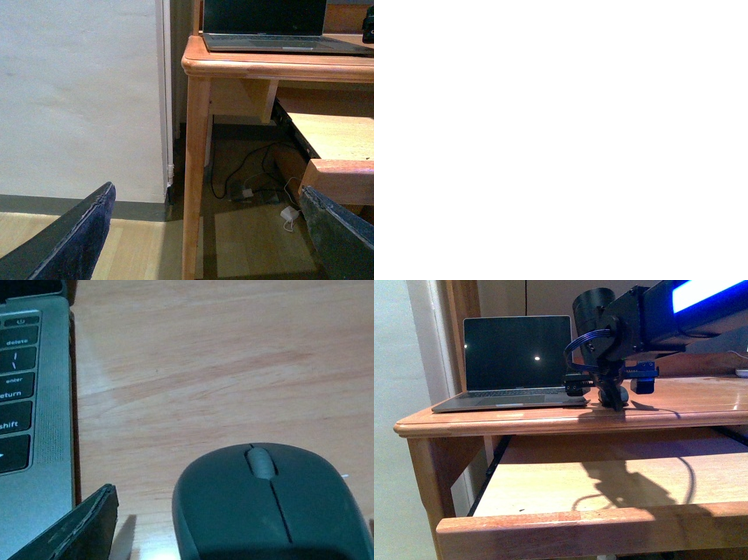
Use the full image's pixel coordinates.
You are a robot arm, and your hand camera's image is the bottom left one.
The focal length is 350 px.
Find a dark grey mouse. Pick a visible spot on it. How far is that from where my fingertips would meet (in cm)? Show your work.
Where the fingertips would meet: at (255, 498), depth ≈ 10.0 cm
Dark grey mouse: at (276, 544), depth ≈ 8.7 cm
Ahead = object depth - fingertip depth = 8.7 - 10.0 = -1.3 cm
Right of the fingertips ≈ 0.4 cm
Down from the fingertips ≈ 0.8 cm
Distance = √(ahead² + right² + down²) = √((-1.3)² + 0.4² + 0.8²) = 1.6 cm
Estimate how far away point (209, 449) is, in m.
0.158
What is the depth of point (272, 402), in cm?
18.0
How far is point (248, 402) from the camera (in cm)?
17.9
